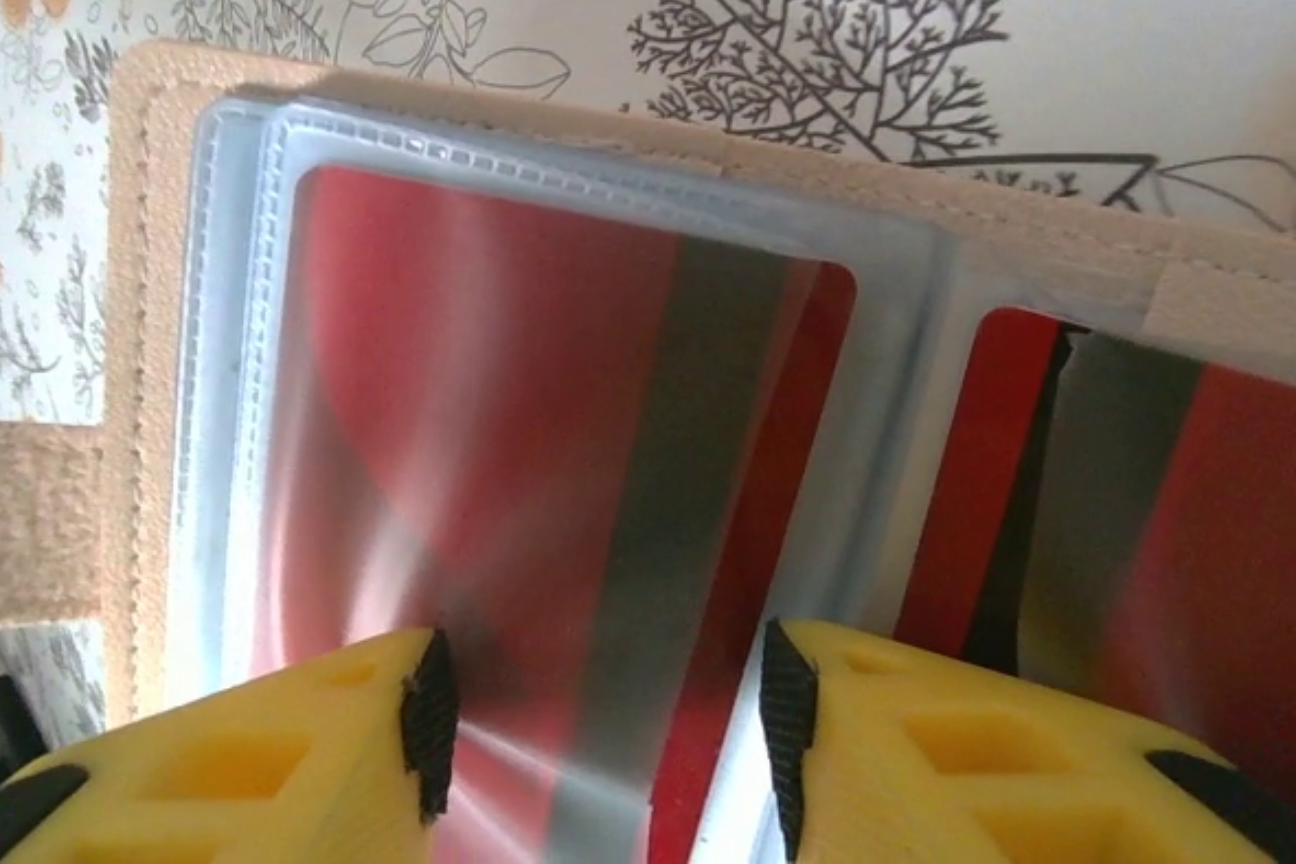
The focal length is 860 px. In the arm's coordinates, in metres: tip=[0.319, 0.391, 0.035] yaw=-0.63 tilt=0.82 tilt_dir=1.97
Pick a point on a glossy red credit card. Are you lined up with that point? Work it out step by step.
Glossy red credit card: pixel (551, 470)
Spot straight below the gripper: (611, 663)
Offset right in the image: about -0.001 m
Offset up in the image: about 0.022 m
Image right, in the arm's axes = (cos(yaw), sin(yaw)) = (cos(-0.63), sin(-0.63)) = (0.808, -0.589)
Image up, in the arm's axes = (-sin(yaw), cos(yaw)) = (0.589, 0.808)
Move = offset right * image right + offset up * image up = -0.001 * (0.808, -0.589) + 0.022 * (0.589, 0.808) = (0.012, 0.018) m
New position = tip + move = (0.319, 0.391) + (0.012, 0.018) = (0.331, 0.409) m
Length of the move = sqrt(0.012^2 + 0.018^2) = 0.022 m
Lined up (within 0.02 m)? 0.022 >= 0.02, so no
